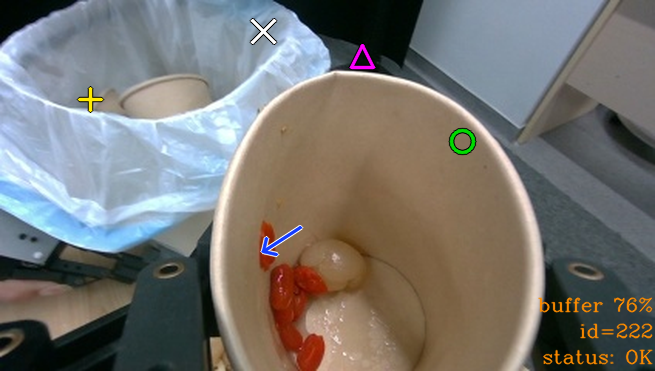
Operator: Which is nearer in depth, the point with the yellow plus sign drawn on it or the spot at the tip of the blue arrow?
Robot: the spot at the tip of the blue arrow
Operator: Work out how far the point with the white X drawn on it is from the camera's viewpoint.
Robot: ~12.3 in
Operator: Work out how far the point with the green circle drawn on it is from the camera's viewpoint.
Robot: ~3.5 in
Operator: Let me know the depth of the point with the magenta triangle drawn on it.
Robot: ~65.5 in
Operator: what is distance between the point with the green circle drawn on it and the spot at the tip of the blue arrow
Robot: ~2.5 in
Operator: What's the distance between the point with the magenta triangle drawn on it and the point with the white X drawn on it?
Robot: ~57.5 in
